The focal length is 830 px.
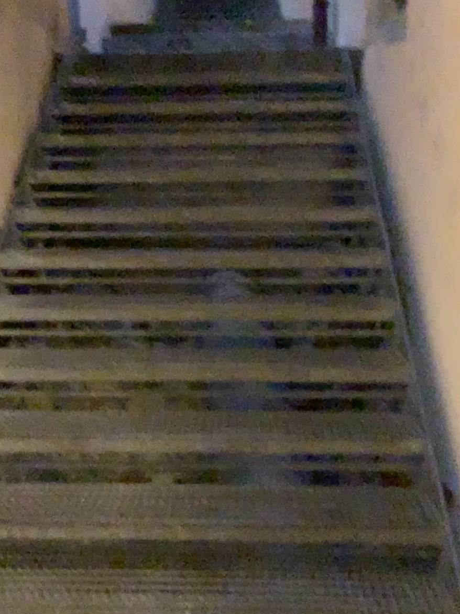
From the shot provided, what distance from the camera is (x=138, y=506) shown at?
256 cm

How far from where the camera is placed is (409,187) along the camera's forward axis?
3.54 m

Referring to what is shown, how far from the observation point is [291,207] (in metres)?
3.72

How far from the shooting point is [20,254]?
3.51m

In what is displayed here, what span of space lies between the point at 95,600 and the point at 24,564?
336 mm

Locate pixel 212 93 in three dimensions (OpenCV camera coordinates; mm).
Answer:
(-95, -1195, 4708)

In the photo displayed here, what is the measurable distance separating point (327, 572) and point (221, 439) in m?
0.55

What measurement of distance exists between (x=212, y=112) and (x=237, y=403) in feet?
6.12

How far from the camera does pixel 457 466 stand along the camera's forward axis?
2.66 m

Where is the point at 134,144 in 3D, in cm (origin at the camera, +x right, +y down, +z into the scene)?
(-48, -82, 422)

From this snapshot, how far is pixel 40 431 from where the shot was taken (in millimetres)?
2754

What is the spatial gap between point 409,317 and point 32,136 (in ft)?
7.16

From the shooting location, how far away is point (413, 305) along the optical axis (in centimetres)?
345

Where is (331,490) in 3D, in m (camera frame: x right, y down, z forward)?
(0.32, 0.59, 2.64)

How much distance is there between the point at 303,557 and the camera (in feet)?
8.22

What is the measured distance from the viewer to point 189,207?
12.2 feet
